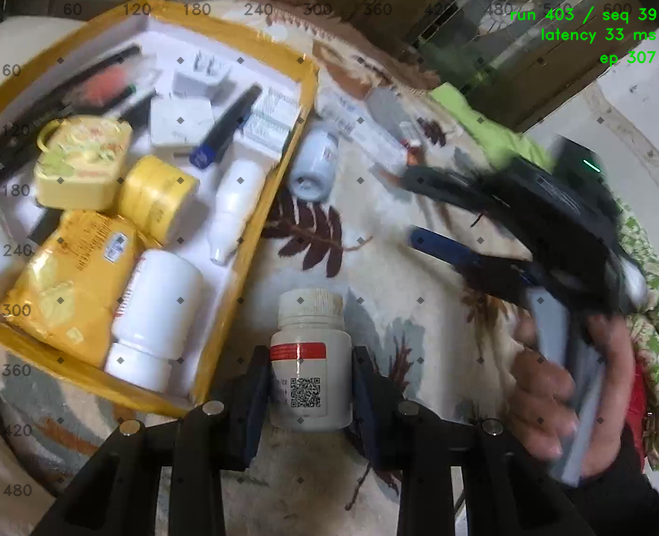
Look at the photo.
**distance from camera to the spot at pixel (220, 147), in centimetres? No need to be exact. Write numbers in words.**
fourteen centimetres

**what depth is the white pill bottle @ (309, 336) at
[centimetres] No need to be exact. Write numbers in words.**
ten centimetres

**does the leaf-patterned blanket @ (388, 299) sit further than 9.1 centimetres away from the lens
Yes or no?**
yes

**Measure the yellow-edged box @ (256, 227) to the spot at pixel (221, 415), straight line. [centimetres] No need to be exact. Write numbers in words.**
ten centimetres

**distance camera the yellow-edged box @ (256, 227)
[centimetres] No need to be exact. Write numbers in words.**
fifteen centimetres

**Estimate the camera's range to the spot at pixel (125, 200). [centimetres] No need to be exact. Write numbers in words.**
eleven centimetres

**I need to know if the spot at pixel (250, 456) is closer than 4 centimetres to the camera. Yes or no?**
no

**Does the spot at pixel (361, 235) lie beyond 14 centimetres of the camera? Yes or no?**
yes

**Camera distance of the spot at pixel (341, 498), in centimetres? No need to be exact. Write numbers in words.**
fourteen centimetres

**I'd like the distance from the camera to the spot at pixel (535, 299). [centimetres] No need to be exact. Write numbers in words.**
fifteen centimetres

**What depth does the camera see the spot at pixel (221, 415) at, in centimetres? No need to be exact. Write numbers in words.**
seven centimetres

